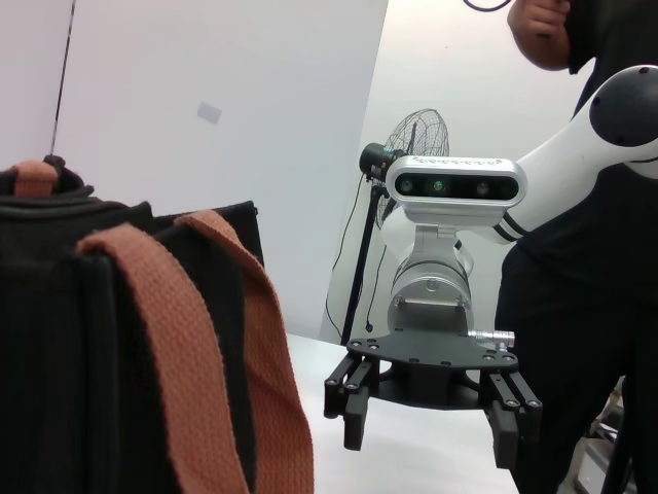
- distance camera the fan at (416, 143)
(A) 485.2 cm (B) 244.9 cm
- (B)
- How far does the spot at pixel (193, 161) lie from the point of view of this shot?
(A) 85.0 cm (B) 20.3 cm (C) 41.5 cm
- (A)
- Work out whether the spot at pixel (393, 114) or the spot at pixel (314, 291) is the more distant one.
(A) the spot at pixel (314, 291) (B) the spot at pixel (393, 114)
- (B)
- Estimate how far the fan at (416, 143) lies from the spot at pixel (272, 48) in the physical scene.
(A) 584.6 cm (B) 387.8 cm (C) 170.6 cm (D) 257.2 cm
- (C)
